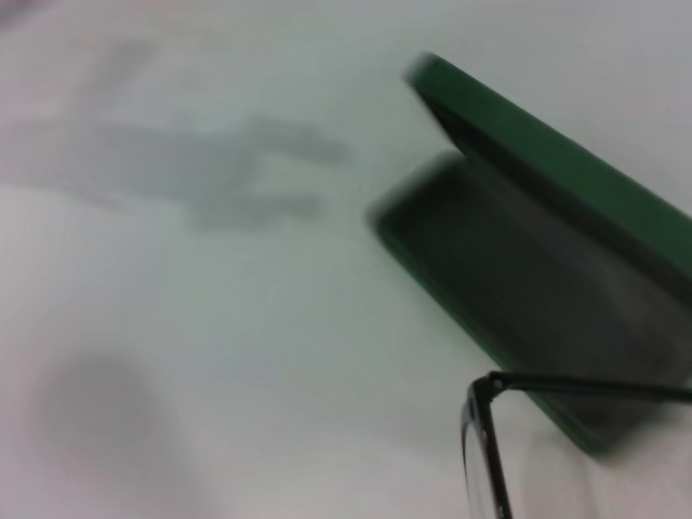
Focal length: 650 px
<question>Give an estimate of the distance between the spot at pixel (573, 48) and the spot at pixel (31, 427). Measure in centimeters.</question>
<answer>37.5 cm</answer>
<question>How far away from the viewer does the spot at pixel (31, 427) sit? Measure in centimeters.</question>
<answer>35.6 cm</answer>
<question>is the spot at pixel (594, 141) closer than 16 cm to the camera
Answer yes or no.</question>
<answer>no</answer>
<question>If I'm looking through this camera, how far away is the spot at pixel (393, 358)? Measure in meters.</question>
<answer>0.318 m</answer>
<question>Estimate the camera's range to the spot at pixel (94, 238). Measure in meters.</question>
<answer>0.421 m</answer>
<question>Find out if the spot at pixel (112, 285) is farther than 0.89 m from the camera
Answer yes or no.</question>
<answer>no</answer>
